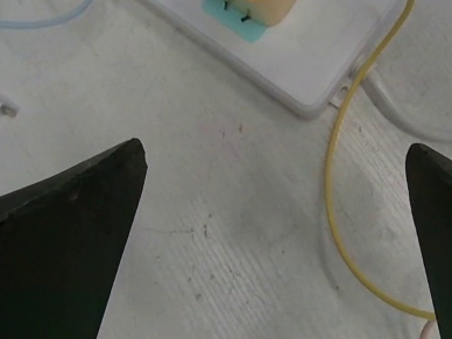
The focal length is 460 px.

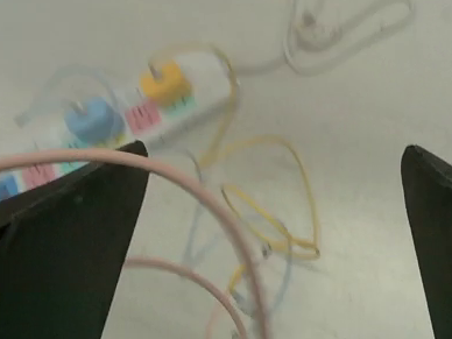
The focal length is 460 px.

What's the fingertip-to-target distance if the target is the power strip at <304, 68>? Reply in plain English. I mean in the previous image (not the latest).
The Euclidean distance from the gripper fingertips to the power strip at <304, 68> is 7.9 cm.
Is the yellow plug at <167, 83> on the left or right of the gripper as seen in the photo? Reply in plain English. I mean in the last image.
The yellow plug at <167, 83> is positioned to the gripper's left.
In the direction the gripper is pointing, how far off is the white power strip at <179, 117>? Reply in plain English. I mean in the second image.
The approach-axis offset between the TCP and the white power strip at <179, 117> is 23.0 cm.
